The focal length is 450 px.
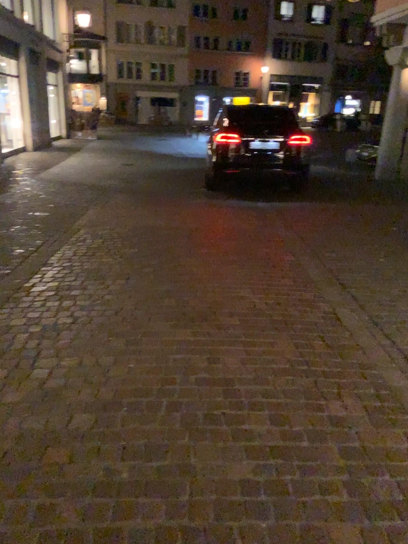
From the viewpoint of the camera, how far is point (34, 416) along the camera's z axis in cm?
216

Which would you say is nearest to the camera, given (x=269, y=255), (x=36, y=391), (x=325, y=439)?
(x=325, y=439)

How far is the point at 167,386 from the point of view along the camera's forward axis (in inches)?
94.9

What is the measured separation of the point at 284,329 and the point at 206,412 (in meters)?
1.10

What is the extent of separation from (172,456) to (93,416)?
0.47 metres

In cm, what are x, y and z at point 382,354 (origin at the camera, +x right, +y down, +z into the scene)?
(114, 57, 287)

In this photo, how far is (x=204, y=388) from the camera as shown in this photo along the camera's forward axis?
2.40 m

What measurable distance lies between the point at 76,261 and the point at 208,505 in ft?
10.3

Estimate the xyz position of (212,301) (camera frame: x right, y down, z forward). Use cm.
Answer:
(7, 28, 350)

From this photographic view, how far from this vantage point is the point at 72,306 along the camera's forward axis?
11.2 feet

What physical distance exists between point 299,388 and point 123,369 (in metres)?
0.99

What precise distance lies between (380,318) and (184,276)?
1657 mm

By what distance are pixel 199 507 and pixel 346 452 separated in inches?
28.3

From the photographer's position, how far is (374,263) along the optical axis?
461cm

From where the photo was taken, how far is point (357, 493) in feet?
5.81

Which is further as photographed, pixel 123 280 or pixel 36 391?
pixel 123 280

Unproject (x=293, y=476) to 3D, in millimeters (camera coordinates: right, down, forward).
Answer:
(367, 855, 1831)

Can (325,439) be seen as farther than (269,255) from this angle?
No

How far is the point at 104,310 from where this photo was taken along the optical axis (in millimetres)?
3328

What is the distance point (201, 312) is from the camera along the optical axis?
130 inches

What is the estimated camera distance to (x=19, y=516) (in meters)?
1.62

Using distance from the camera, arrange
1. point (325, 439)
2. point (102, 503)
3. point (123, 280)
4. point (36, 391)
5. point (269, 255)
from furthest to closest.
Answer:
point (269, 255) → point (123, 280) → point (36, 391) → point (325, 439) → point (102, 503)
